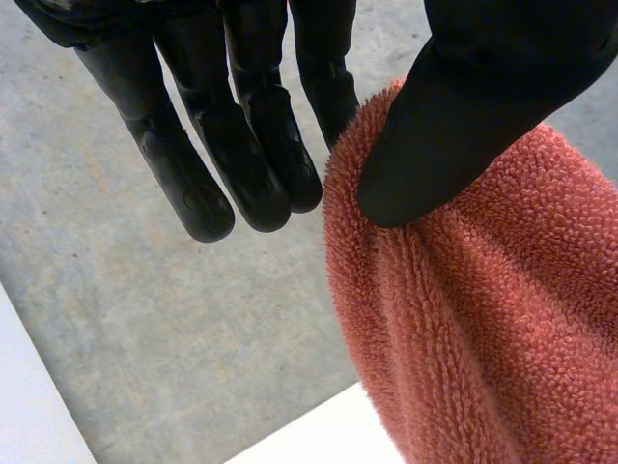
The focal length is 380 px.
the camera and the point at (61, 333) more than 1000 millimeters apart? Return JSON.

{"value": false}

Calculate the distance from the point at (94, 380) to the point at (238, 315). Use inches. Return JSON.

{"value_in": 11.0}

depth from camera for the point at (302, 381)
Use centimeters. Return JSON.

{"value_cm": 74.7}

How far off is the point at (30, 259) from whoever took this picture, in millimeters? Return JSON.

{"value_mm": 669}

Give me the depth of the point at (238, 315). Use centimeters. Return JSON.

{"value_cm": 73.1}

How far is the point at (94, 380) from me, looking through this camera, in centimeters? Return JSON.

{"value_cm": 67.9}

